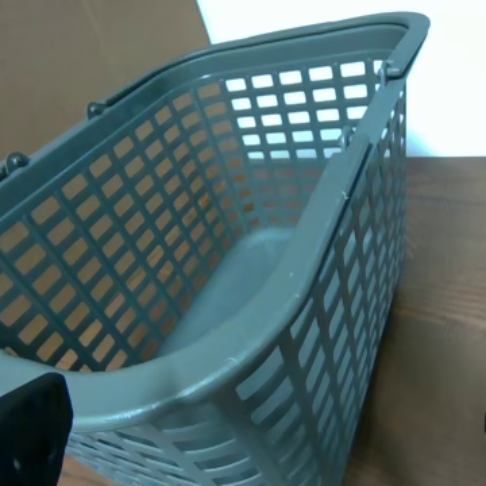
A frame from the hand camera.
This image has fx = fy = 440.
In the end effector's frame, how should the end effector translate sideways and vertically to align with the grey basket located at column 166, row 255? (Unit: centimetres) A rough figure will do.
Left 12 cm, down 15 cm.

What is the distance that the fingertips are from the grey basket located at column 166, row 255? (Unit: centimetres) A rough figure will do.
Approx. 41 cm.

